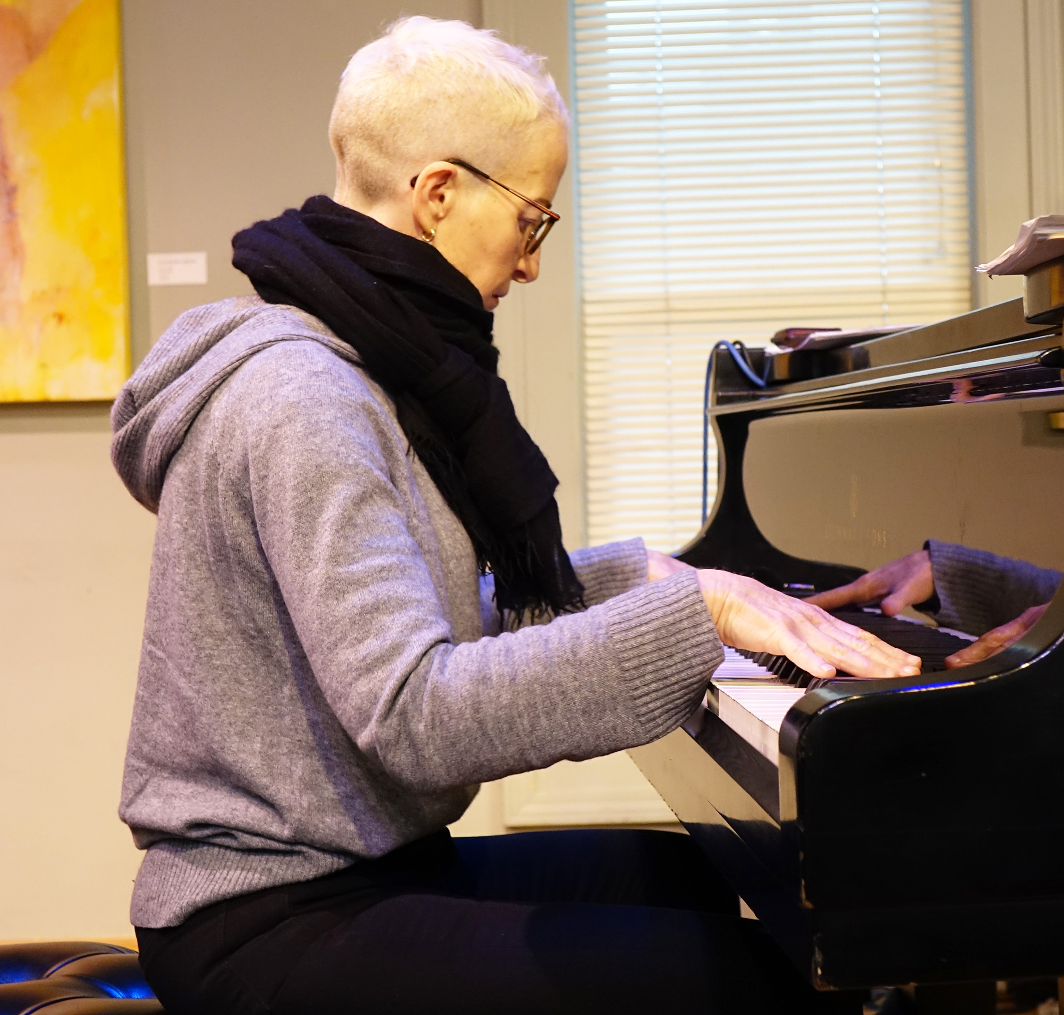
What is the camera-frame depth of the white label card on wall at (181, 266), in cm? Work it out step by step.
Edges: (147, 270), (207, 267)
True span parallel to the image plane ≈ 15.0 cm
Span in pixels = sqrt((207 - 147)^2 + (270 - 267)^2) = 60 px
Focal length ≈ 1060 px
Depth = focal length * true span / span in pixels = 1060 * 15.0 / 60 = 265.0 cm
